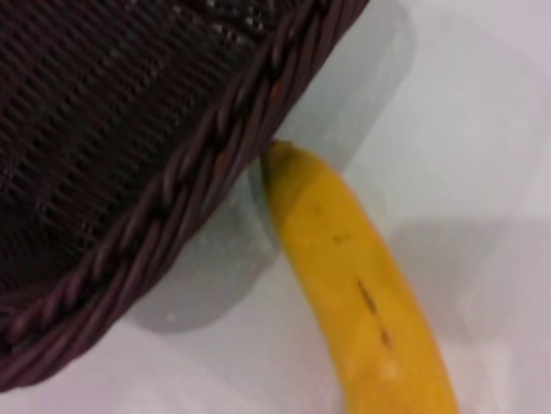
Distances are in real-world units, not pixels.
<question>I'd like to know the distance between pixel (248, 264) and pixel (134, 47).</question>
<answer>about 10.9 cm</answer>
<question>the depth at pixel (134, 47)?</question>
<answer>about 23.3 cm</answer>
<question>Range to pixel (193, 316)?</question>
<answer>about 21.4 cm</answer>
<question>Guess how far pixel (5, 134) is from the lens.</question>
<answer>about 22.0 cm</answer>
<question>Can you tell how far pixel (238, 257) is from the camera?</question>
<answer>about 22.2 cm</answer>
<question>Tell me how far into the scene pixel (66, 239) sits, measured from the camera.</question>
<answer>about 20.7 cm</answer>
